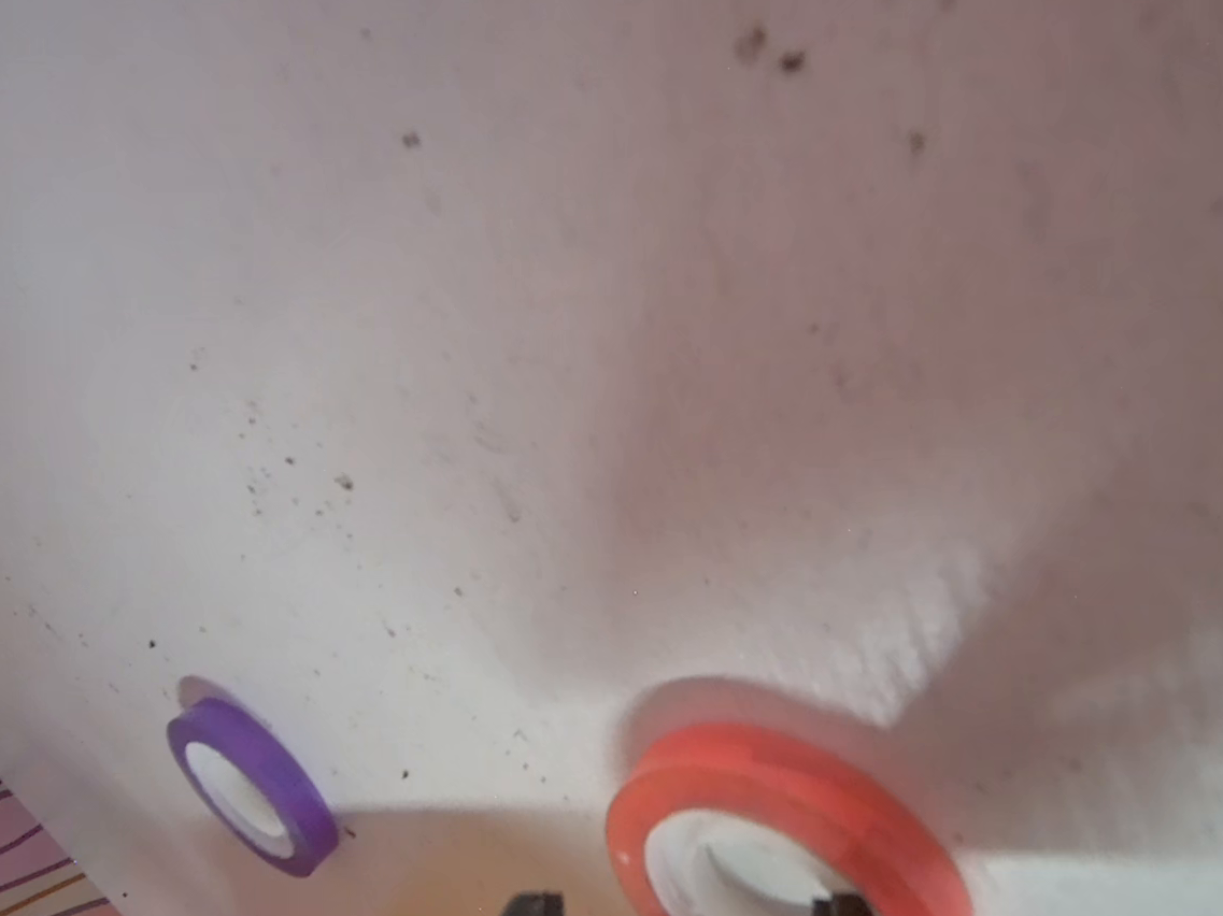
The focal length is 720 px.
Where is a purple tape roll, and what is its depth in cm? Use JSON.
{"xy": [237, 740], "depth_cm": 19.0}
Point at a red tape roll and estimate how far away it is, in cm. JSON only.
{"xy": [710, 772], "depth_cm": 10.0}
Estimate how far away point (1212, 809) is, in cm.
7.3
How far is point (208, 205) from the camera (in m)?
0.103
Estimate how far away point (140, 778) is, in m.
0.277
